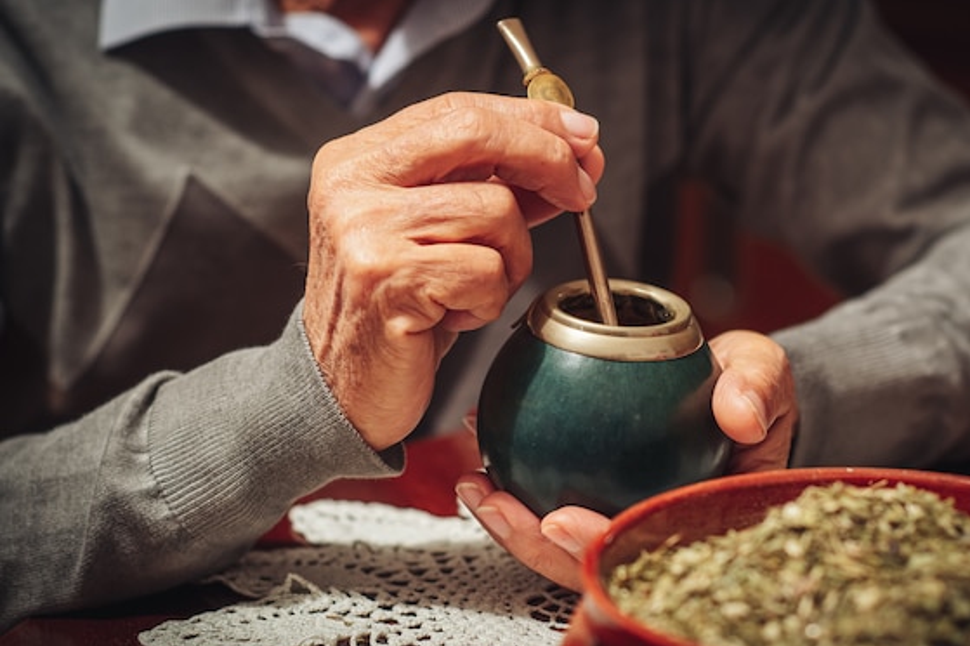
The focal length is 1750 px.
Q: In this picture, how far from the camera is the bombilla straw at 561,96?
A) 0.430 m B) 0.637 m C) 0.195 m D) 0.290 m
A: B
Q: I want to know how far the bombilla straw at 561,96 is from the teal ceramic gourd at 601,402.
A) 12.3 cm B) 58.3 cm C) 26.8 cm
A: A
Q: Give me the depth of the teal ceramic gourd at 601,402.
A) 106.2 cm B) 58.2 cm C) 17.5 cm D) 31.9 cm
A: B
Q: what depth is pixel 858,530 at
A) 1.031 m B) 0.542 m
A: B
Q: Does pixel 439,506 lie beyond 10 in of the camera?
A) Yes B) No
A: A
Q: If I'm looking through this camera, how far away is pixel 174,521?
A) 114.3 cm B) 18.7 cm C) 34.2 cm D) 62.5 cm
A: D
